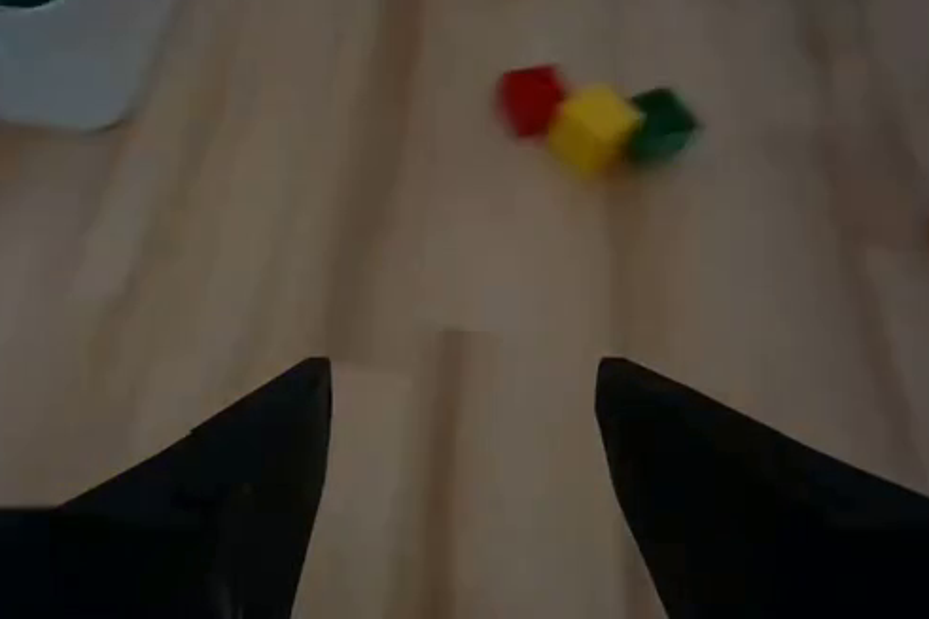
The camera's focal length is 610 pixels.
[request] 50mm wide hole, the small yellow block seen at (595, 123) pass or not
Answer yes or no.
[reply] yes
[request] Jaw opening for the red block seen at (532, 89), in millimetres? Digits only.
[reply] 32
